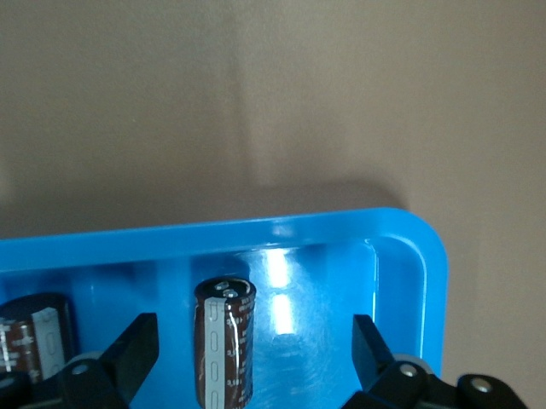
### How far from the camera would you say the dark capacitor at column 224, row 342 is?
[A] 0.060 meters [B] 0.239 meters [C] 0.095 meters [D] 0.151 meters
[D] 0.151 meters

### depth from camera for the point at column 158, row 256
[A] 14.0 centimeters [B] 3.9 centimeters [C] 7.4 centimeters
[A] 14.0 centimeters

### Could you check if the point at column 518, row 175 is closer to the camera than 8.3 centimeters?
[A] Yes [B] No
[B] No

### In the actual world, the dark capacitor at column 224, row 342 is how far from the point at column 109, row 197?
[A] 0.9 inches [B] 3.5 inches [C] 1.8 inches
[B] 3.5 inches

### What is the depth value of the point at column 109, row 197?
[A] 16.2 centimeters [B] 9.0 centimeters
[A] 16.2 centimeters

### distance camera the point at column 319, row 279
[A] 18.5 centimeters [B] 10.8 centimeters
[A] 18.5 centimeters

